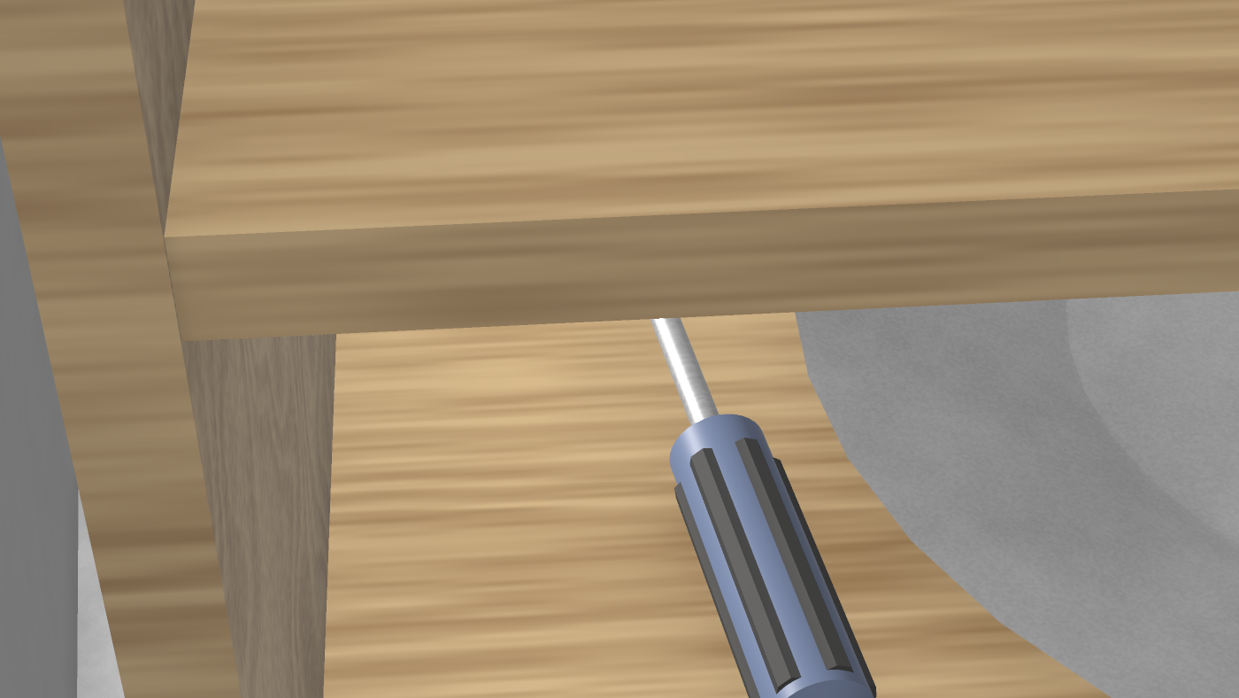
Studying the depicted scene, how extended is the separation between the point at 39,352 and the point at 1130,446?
1.261 metres

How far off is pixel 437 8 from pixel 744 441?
0.495ft

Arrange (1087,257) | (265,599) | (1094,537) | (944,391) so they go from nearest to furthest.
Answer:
(1087,257)
(265,599)
(1094,537)
(944,391)

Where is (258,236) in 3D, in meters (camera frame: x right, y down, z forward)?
(-0.033, -0.010, 0.208)

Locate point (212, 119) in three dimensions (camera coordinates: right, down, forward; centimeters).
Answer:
(-4.0, -2.3, 22.1)

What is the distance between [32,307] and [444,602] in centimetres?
123.3

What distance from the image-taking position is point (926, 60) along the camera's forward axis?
0.229 m

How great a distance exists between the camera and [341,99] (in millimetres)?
224

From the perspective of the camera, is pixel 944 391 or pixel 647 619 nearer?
pixel 647 619

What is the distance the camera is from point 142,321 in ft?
0.698

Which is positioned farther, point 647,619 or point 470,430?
point 470,430

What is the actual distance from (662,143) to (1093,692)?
0.171 m

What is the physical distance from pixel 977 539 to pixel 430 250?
17.3 cm

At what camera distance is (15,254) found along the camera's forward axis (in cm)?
148.7

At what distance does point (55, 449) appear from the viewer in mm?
1579

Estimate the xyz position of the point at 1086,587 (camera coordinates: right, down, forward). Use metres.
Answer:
(0.074, 0.038, 0.355)

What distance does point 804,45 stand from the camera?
9.10 inches

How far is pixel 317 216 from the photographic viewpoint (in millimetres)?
209

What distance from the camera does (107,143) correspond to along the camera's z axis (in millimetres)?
199

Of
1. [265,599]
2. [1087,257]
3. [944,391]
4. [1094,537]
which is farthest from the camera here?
[944,391]

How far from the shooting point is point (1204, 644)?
0.347 metres

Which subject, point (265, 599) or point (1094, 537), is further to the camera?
point (1094, 537)

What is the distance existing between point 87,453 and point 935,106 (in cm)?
9.1
